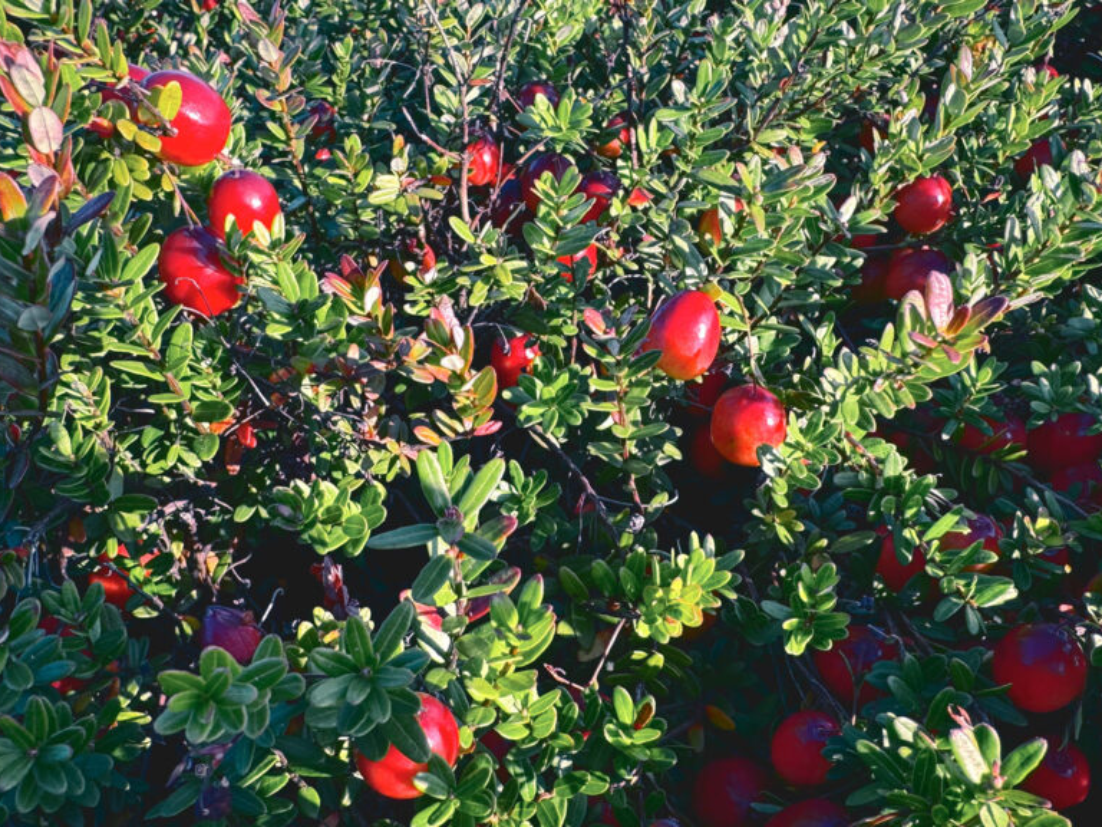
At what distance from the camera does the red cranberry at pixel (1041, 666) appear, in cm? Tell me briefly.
Estimated at 19.0 cm.

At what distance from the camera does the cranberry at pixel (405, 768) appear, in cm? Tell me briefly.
Estimated at 16.8 cm.

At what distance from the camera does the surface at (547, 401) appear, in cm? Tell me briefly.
Estimated at 21.1 cm.

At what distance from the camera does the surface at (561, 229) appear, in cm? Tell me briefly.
Estimated at 22.7 cm.

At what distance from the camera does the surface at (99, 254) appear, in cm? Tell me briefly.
Estimated at 18.0 cm.

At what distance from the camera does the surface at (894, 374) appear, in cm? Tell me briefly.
Estimated at 20.5 cm.

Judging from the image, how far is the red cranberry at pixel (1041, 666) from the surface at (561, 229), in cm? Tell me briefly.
~12.8 cm

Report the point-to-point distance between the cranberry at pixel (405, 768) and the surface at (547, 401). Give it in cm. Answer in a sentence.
I'd say 7.5 cm.

